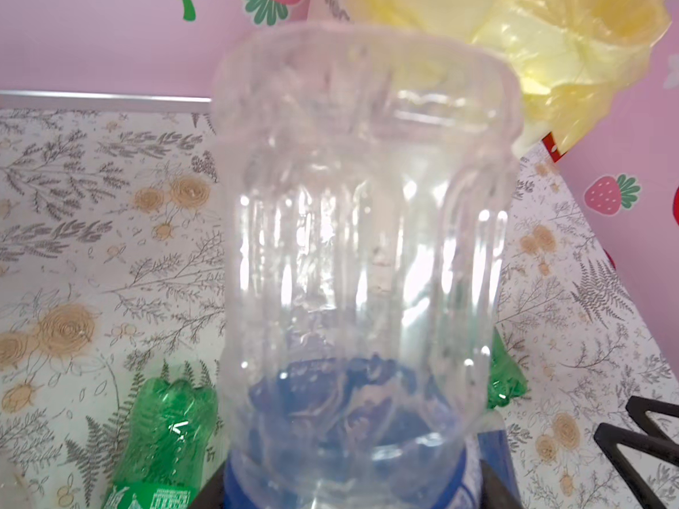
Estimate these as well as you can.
[request] How far ahead of your fingertips is the bottle @ (155, 478), counting only the way the gripper faces? Measure in millimeters.
[reply] 116
[request] Which way is the bottle @ (155, 478) from the fingertips, left or right, and how far? Measure in millimeters. Positive means right.
[reply] -136
